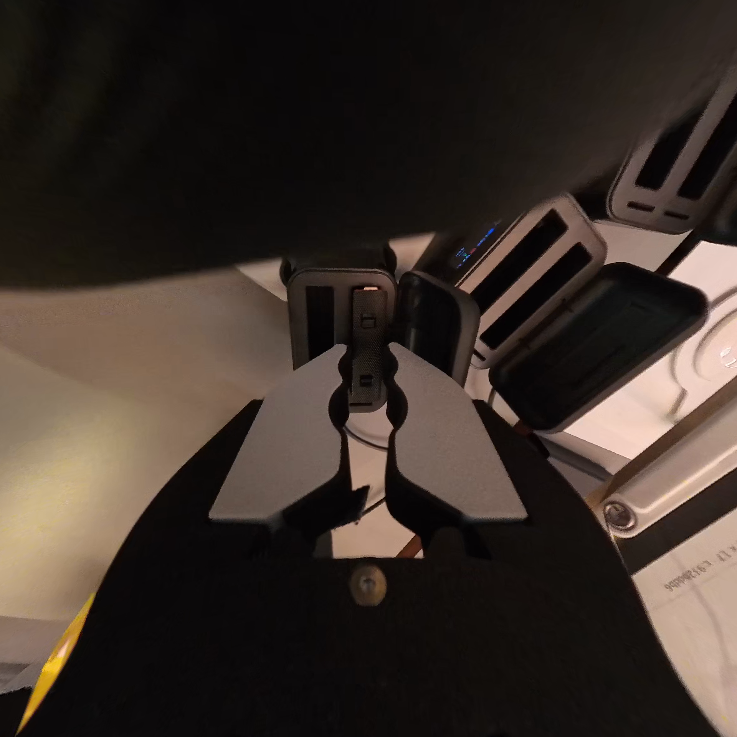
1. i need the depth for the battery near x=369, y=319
About 13.3 cm.
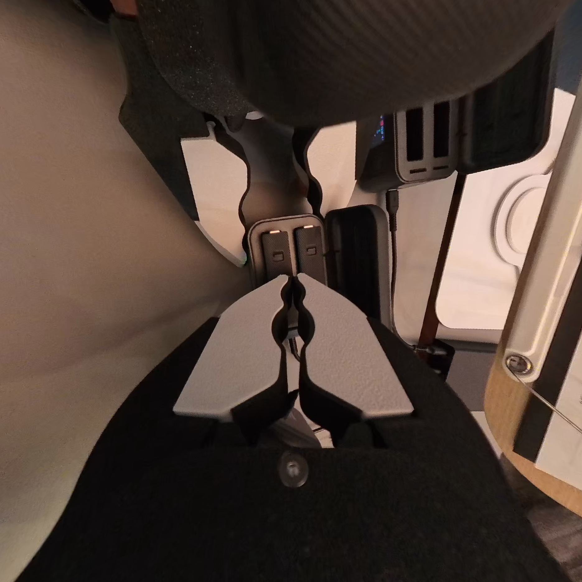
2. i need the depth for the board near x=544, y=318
About 12.7 cm.
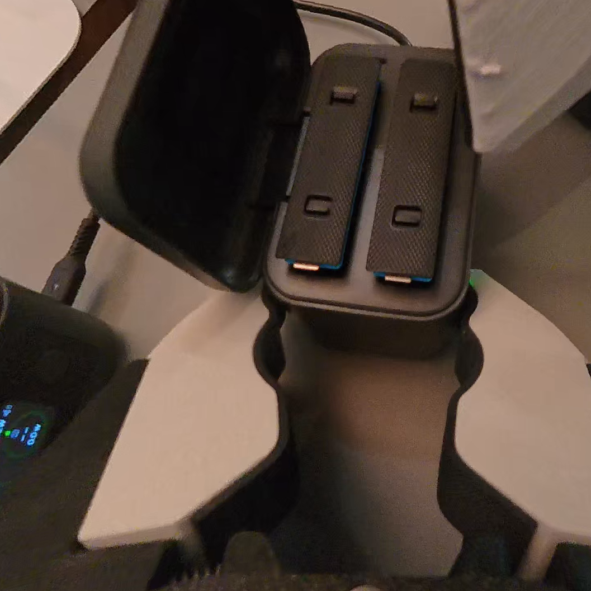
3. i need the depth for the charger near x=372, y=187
About 10.7 cm.
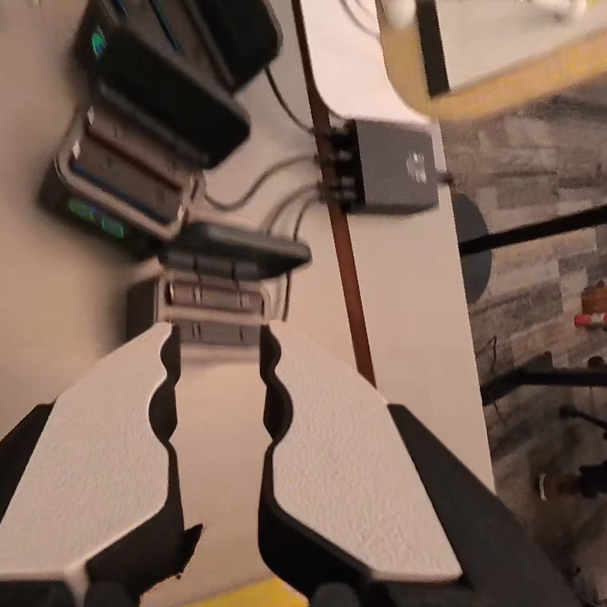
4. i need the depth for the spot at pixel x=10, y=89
About 23.1 cm.
